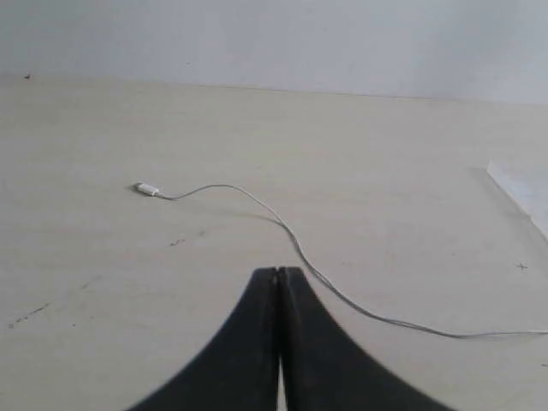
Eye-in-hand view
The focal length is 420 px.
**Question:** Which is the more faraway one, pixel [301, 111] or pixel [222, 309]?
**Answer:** Pixel [301, 111].

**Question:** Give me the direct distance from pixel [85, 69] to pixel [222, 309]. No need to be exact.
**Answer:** 47 cm.

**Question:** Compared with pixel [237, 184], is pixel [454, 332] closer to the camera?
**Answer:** Yes.

